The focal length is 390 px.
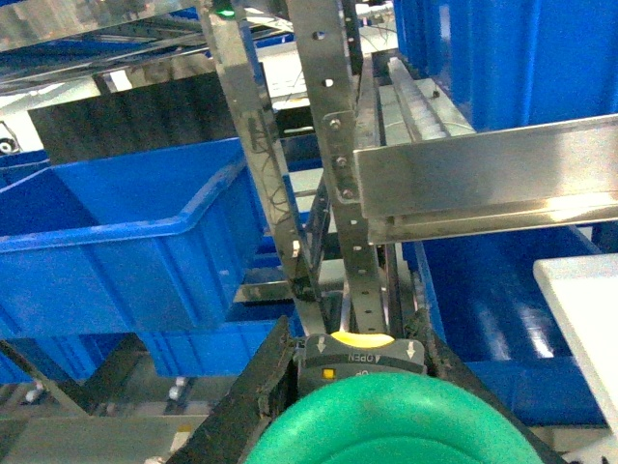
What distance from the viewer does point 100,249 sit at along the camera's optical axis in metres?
0.448

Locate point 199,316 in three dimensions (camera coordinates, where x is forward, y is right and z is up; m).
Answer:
(0.506, -0.153, -0.100)

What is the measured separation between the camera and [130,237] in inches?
16.62

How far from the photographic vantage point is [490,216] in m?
0.379

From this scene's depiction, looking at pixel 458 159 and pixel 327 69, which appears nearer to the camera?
pixel 458 159

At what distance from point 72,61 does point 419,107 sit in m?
0.567

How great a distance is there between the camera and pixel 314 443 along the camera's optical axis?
0.207 ft

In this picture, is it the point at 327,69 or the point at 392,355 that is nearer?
the point at 392,355

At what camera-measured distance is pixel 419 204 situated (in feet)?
1.197

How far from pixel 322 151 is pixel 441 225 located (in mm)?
170

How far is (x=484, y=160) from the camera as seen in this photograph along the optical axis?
1.097ft

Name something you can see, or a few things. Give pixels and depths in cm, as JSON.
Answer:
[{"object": "green-capped button", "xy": [386, 425], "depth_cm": 6.5}]

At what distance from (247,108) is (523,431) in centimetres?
41.8

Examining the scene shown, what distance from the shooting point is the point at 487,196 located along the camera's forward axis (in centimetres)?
35.2

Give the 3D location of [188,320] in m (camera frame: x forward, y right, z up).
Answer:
(0.505, -0.166, -0.104)

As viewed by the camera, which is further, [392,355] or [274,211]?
[274,211]

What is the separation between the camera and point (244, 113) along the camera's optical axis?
0.432m

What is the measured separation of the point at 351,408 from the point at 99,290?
50.6cm
